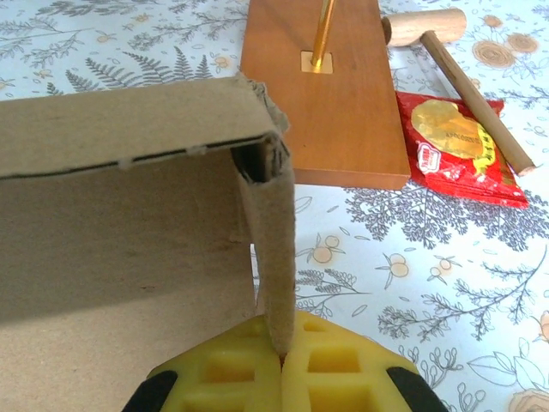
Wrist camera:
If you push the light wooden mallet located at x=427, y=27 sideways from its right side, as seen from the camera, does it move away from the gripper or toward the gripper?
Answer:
Toward the gripper.
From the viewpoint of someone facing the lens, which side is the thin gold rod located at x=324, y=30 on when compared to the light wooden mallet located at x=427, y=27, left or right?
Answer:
Right.
